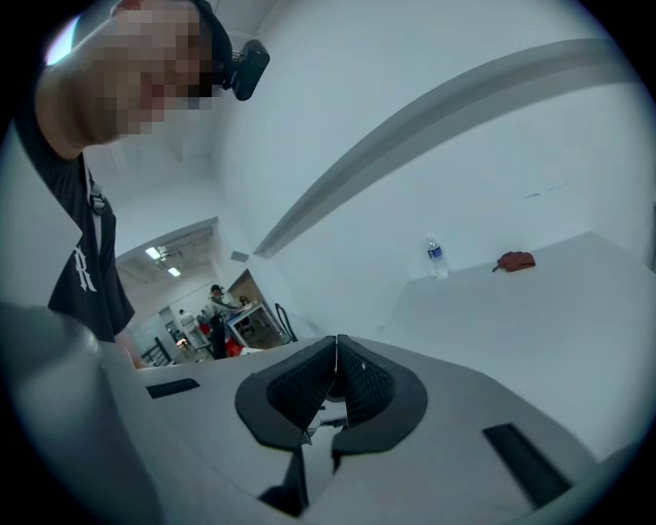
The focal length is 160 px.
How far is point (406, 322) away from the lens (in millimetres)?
517

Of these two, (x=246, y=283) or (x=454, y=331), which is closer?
(x=454, y=331)

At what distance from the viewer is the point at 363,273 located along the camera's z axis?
3.151 feet

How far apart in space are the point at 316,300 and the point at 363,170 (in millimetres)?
1143

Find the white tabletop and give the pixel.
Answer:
(525,313)

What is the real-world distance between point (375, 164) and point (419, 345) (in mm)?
744

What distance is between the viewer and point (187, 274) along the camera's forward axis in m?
4.332

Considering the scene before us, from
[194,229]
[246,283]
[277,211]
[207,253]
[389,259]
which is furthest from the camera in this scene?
[207,253]

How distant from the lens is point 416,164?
528 millimetres

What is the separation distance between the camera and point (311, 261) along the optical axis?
124.2 centimetres

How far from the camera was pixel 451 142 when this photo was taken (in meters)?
0.399

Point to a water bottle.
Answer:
(435,256)

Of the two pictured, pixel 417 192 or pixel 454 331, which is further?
pixel 417 192

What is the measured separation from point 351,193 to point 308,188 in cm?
23.0

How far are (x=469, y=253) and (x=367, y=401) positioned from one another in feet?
2.478

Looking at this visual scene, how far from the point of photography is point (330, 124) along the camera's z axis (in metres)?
0.538

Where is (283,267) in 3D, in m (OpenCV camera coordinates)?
(-0.461, 0.049, 1.589)

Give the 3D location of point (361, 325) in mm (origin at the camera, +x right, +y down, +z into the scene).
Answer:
(264, 503, 1191)

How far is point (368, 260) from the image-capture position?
2.941ft

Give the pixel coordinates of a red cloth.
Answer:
(514,260)
